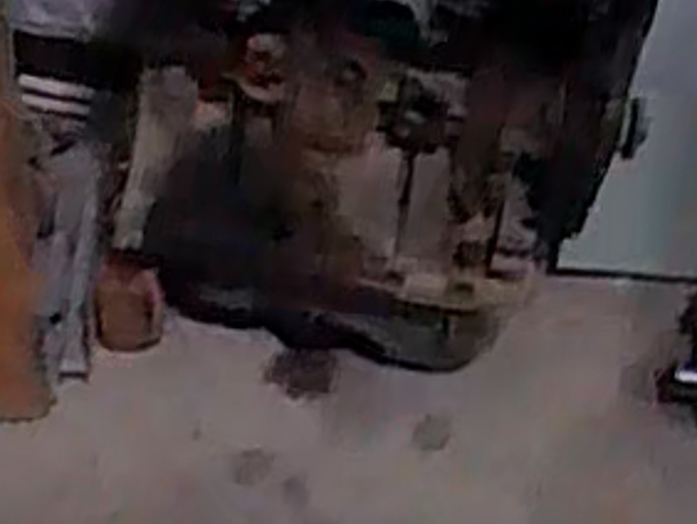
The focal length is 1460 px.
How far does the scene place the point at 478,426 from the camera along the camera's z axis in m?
1.351

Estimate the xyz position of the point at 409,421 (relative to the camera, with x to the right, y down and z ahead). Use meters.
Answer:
(0.055, 0.146, 1.345)

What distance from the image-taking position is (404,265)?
1252mm

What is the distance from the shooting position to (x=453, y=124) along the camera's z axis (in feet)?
3.802

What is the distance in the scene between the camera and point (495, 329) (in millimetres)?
1306

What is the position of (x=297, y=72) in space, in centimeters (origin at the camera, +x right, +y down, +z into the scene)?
(-4.1, -15.2, 116.7)

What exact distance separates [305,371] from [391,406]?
8.6cm

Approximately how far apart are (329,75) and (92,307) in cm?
32.2

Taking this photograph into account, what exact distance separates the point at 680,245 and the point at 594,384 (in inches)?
6.98

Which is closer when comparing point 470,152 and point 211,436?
point 470,152

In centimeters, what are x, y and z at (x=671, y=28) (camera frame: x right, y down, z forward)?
(28.4, -20.6, 129.1)

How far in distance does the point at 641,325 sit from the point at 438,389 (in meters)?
0.203

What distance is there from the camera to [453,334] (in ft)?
4.268

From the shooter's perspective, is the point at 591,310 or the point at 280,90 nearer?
the point at 280,90

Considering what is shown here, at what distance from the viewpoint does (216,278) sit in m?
1.302

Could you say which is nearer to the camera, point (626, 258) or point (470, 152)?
point (470, 152)

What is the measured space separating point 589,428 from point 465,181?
0.303 metres

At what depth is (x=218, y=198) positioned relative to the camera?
1254 millimetres

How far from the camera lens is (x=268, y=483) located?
1.331 m

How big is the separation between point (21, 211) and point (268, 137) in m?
0.215

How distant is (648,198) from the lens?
1.412 meters
